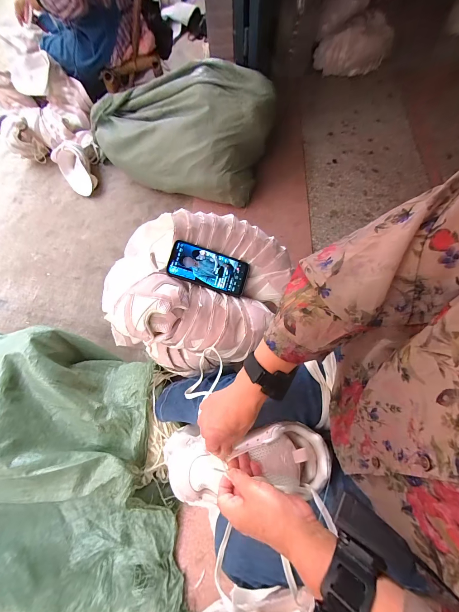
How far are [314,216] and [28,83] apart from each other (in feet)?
4.992

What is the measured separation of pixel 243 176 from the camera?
104.1 centimetres

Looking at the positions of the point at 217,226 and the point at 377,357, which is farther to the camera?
the point at 217,226

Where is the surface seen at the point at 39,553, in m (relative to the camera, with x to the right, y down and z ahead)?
(-0.466, 0.605, 0.620)

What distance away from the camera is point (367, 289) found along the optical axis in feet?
0.779

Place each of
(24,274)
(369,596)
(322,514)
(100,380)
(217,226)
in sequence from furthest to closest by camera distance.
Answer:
(24,274) → (100,380) → (217,226) → (322,514) → (369,596)

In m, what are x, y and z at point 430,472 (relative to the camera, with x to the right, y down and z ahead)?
(0.182, 0.151, 0.230)

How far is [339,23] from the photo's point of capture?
5.023ft

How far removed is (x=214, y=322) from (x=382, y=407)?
297 millimetres

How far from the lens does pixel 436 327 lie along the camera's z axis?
0.203m

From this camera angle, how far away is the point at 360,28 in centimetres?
142.8

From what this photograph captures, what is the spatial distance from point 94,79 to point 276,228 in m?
1.195

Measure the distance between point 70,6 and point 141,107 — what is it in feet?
1.354

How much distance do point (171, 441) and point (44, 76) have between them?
65.17 inches

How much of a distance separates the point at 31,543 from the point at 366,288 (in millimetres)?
941

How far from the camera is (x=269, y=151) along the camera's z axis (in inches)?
43.69

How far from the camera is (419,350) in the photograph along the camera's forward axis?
0.220 meters

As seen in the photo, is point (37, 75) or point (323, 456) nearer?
point (323, 456)

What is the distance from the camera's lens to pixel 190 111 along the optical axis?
3.036ft

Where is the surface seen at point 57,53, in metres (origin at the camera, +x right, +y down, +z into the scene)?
(-0.757, -1.112, 1.116)

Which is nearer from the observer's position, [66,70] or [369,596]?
[369,596]

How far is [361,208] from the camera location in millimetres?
1103

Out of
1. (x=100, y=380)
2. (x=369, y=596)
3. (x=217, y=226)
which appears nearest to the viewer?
(x=369, y=596)
